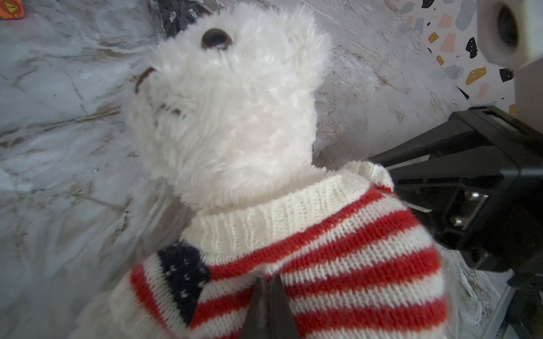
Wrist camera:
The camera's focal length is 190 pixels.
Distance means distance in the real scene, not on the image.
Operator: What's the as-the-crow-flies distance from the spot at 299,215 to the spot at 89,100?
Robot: roughly 19.1 centimetres
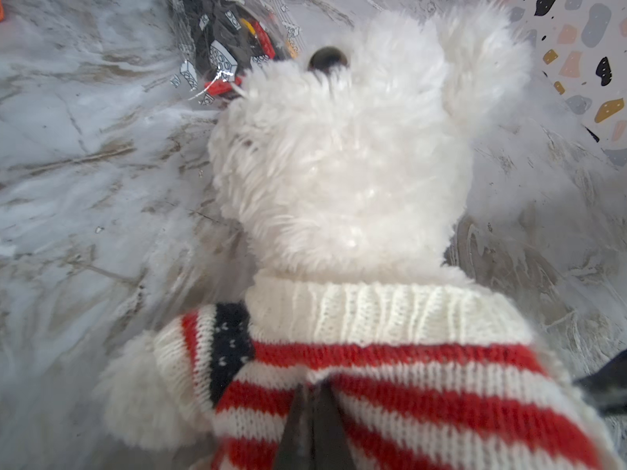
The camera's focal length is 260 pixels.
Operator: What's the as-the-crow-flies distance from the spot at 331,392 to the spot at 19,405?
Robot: roughly 13.2 centimetres
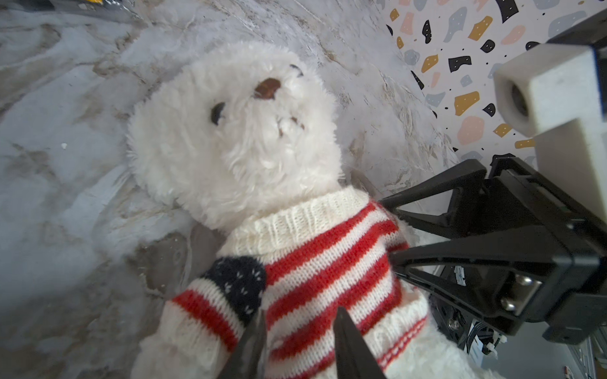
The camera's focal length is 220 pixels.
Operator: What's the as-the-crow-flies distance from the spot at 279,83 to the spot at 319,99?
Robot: roughly 2.7 centimetres
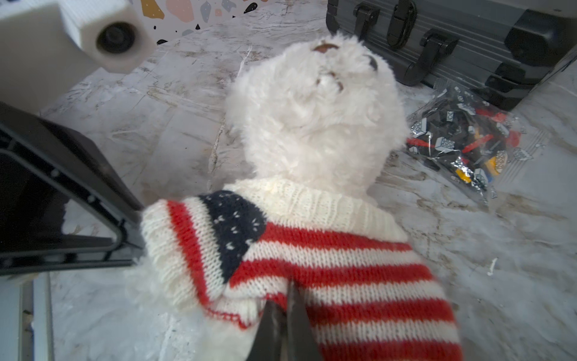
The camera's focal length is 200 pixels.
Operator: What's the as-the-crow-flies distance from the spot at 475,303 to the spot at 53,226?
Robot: roughly 28.3 centimetres
